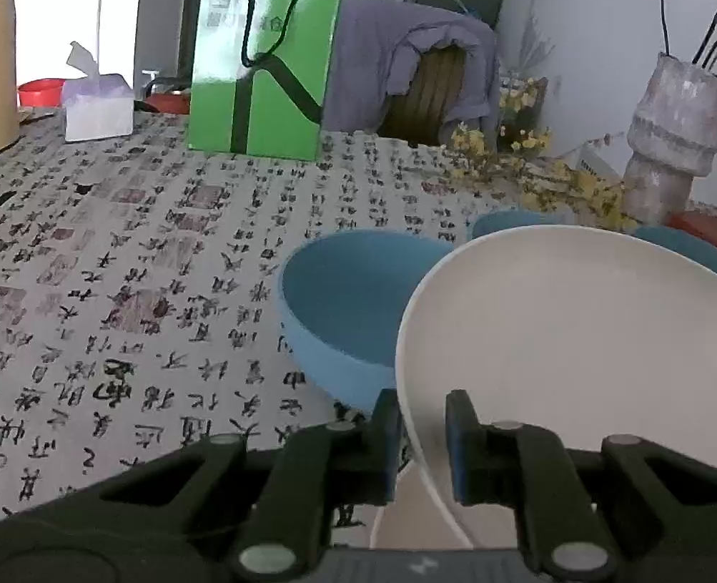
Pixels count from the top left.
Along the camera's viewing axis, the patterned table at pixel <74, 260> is 0.434 m out.
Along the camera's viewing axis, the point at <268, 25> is 0.597 m out.
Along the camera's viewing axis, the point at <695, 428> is 0.195 m out.
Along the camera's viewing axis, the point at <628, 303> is 0.228 m out.
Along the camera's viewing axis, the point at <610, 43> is 1.557 m out.
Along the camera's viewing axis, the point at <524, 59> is 2.385 m out.
